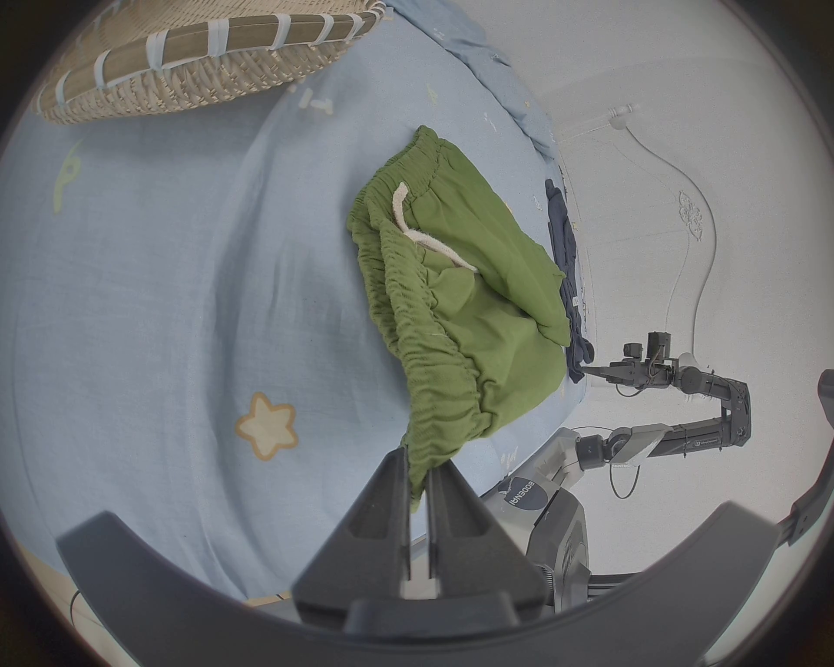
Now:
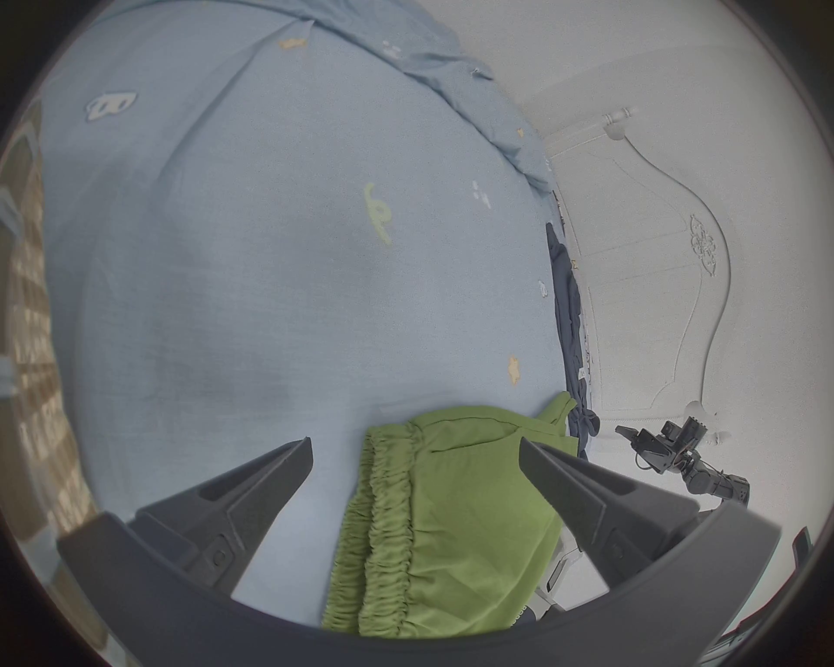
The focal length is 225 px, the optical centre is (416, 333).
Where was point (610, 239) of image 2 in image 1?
[607, 207]
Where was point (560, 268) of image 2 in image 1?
[556, 206]
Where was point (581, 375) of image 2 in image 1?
[576, 303]
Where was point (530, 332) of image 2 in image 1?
[523, 210]
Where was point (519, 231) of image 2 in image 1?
[518, 157]
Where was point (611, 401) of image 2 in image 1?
[605, 346]
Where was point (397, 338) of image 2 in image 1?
[439, 130]
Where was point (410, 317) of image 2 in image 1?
[445, 129]
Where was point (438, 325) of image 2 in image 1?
[459, 143]
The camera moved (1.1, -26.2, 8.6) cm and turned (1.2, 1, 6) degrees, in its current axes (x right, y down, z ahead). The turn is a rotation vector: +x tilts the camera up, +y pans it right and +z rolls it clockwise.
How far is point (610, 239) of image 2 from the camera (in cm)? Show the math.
Match in image 1: (607, 207)
Lens distortion: too large to triangulate
Depth: about 68.0 cm
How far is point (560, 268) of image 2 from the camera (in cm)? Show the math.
Match in image 1: (556, 206)
Lens distortion: too large to triangulate
Depth: about 49.4 cm
